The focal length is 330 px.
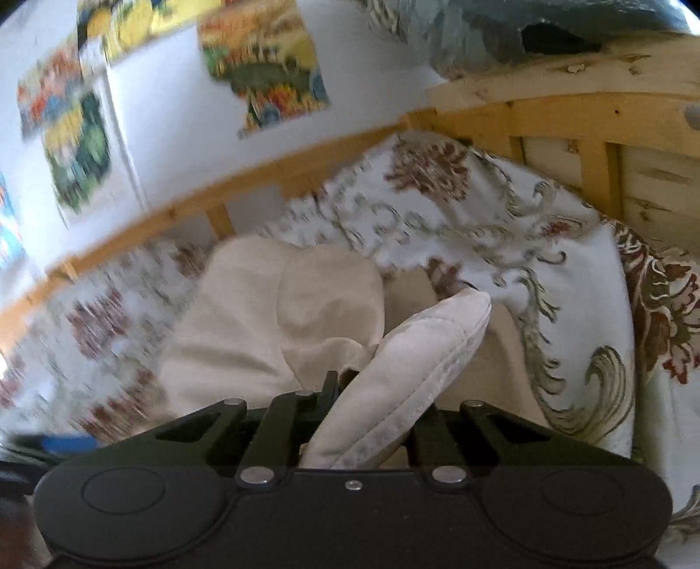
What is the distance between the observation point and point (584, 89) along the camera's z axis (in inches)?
9.68

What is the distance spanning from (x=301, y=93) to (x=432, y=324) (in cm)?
79.2

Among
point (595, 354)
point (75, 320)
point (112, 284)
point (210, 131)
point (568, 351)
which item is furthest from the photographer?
point (210, 131)

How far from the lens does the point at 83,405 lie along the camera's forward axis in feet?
1.171

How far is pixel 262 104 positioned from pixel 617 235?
77.8cm

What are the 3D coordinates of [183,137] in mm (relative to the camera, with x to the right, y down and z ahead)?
(-431, -415, 665)

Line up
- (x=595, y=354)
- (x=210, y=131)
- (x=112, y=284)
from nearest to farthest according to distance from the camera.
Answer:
(x=595, y=354), (x=112, y=284), (x=210, y=131)

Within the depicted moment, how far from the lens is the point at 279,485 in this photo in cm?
5.3

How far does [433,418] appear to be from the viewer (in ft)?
0.258

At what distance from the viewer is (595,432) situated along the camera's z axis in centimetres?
11.6

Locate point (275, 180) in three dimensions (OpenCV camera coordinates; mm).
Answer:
(-180, -277, 698)

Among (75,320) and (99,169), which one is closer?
(75,320)

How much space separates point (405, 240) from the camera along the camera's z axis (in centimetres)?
42.7

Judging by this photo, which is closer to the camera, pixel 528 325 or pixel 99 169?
pixel 528 325

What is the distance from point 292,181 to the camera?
705mm

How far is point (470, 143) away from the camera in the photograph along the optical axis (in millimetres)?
527

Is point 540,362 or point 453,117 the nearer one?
point 540,362

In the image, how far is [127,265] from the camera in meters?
0.633

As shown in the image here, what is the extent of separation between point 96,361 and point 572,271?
692 millimetres

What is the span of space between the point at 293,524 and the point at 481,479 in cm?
3.6

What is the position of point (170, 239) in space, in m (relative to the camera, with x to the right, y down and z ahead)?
(-0.457, -0.156, 0.711)

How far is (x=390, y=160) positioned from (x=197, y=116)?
1.675ft

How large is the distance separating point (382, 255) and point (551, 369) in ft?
0.925
